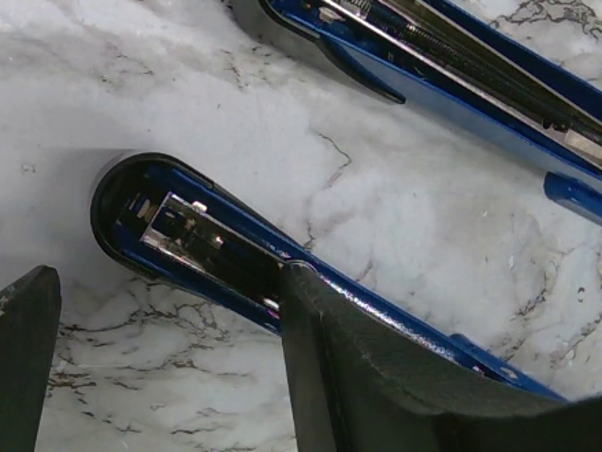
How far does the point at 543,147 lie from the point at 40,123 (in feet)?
0.467

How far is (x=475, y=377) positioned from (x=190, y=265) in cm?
7.4

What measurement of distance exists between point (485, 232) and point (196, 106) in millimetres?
113

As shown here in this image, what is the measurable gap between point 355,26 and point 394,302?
96mm

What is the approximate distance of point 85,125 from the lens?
0.144m

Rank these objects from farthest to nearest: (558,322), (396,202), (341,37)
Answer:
(558,322)
(396,202)
(341,37)

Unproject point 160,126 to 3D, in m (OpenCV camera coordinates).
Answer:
(-0.037, -0.026, 0.153)

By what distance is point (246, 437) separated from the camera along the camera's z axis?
0.190m

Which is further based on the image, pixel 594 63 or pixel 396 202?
pixel 594 63

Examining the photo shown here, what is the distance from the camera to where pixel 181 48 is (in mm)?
151

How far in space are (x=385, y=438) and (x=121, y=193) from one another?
0.287 ft

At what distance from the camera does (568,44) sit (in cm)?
21.4

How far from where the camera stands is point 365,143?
0.185 metres

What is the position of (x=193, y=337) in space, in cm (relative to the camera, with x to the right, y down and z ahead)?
(-3.2, 3.3, 17.3)

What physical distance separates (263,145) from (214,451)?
96 millimetres

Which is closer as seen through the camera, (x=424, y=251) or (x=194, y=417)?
(x=194, y=417)

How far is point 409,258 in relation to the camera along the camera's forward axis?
20.4 cm

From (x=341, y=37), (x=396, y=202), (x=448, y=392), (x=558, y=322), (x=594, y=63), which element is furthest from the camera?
(x=558, y=322)

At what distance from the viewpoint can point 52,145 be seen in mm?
141

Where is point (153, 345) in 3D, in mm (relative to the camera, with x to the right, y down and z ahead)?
(-42, 34, 167)

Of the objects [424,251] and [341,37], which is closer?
[341,37]

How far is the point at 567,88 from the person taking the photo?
184 millimetres

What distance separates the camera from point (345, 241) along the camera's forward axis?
19.0 cm
